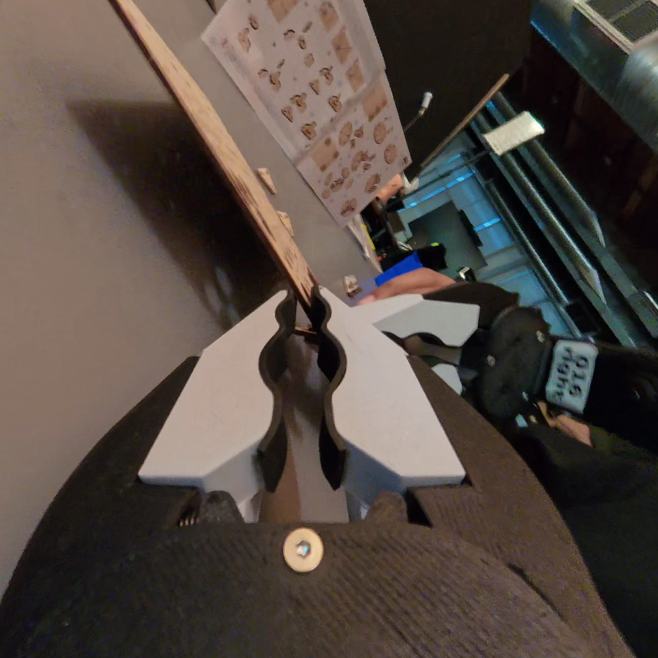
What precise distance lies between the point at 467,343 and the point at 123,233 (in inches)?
7.82

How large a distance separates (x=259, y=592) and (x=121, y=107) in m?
0.210

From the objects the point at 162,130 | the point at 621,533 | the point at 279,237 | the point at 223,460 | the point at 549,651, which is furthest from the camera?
the point at 621,533

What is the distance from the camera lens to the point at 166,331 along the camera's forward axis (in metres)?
0.131

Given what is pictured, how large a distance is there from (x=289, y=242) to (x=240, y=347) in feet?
0.294

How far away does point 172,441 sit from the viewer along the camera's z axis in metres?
0.069

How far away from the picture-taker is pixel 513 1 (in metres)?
0.519

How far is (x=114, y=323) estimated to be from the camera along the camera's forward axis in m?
0.110

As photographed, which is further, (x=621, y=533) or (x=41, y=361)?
(x=621, y=533)

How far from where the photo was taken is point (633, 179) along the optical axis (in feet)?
12.611

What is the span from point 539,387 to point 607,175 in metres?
5.410

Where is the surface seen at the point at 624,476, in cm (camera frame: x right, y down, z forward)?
(23.4, 11.8, 28.4)

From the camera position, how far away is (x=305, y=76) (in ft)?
1.298

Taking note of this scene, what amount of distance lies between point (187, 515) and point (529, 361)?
0.222 metres

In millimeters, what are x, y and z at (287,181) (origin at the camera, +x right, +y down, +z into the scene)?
(-54, -183, 406)

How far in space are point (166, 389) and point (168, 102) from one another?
0.212m

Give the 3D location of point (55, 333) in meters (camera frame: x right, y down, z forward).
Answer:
(-0.081, 0.001, 0.092)

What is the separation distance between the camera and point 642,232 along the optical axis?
13.472 feet

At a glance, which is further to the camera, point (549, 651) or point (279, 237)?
point (279, 237)

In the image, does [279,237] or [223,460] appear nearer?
[223,460]

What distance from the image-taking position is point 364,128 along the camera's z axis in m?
0.490

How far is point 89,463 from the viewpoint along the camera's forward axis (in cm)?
6.4

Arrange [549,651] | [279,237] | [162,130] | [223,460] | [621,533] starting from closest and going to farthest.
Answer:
[549,651] → [223,460] → [279,237] → [162,130] → [621,533]
